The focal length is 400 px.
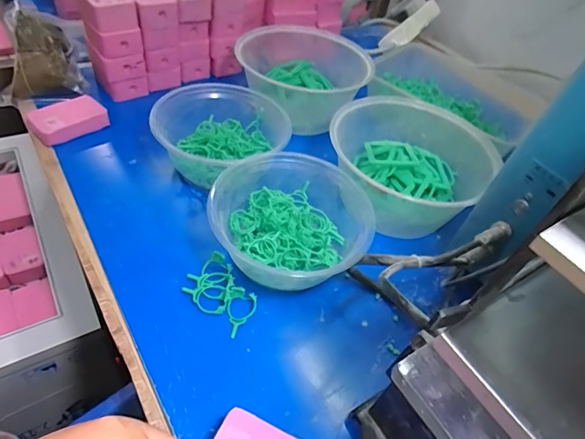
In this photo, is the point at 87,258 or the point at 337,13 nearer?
the point at 87,258

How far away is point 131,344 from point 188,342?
1.63 inches

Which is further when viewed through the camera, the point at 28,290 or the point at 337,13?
the point at 337,13

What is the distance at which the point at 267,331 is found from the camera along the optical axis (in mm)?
319

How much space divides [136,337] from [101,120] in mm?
270

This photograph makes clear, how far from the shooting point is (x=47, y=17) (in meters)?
0.471

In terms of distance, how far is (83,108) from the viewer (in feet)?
1.457

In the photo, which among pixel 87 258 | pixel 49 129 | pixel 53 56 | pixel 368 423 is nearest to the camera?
pixel 368 423

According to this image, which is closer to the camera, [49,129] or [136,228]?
[136,228]

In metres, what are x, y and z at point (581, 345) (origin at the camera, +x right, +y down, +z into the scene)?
(0.122, 0.053, 0.169)

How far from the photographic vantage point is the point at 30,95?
472 mm

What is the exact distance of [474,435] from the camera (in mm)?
135

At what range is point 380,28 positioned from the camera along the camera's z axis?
0.755 meters

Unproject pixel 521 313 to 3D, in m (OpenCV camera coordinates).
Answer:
(0.100, 0.041, 0.176)

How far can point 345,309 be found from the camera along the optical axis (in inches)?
13.51

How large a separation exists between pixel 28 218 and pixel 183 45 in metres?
0.334

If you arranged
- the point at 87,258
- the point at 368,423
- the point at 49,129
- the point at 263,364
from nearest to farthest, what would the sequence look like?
1. the point at 368,423
2. the point at 263,364
3. the point at 87,258
4. the point at 49,129

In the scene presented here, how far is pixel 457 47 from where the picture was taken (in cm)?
81.5

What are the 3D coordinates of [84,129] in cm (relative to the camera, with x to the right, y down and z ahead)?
(-22.8, -9.8, 44.1)

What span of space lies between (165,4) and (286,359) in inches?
15.92

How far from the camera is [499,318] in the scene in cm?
17.2

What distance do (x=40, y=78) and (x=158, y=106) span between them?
0.177 m

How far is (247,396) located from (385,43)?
58.4cm
